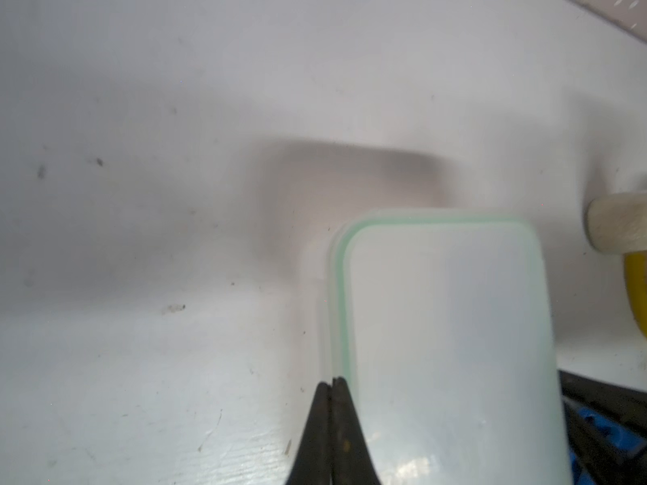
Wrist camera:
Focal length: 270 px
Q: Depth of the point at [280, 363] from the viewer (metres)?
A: Around 0.176 metres.
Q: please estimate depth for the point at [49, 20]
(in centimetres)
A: The point at [49, 20] sits about 15.0 centimetres away.
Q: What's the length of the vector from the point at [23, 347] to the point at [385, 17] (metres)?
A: Somewhere around 0.321 metres.
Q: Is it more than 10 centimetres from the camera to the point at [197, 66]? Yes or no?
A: Yes
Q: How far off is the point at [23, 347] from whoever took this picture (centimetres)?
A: About 13.5 centimetres.
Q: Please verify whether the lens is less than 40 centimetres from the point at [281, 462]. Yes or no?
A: Yes
